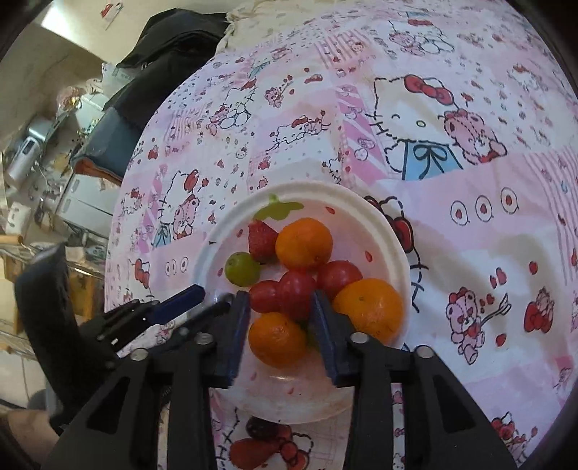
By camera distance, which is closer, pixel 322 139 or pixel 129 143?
pixel 322 139

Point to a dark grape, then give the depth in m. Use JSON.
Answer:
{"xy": [258, 428], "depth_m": 0.137}

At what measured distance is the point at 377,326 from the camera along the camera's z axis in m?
0.102

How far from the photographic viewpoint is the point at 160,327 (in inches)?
10.04

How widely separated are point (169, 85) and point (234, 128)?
1.850 feet

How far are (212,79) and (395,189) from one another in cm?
52.5

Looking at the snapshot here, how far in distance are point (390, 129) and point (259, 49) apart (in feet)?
1.724

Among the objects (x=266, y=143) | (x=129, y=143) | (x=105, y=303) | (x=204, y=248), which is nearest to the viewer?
(x=204, y=248)

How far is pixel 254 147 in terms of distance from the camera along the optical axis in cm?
25.0

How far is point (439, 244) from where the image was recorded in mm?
117

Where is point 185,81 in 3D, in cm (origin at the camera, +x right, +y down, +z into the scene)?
(-24.1, -40.6, 42.5)

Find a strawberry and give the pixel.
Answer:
(252, 450)

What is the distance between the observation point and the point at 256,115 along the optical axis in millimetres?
281

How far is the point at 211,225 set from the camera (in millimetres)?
236

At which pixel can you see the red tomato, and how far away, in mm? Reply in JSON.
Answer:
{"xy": [296, 293], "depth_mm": 147}

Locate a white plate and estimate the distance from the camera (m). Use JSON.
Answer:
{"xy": [380, 242], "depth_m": 0.140}

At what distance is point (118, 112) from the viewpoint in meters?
0.395

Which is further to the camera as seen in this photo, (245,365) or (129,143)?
(129,143)

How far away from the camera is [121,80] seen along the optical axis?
0.621 metres

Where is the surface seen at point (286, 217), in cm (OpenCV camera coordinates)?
(0.6, -2.0, 20.2)

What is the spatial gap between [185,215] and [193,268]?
0.075m
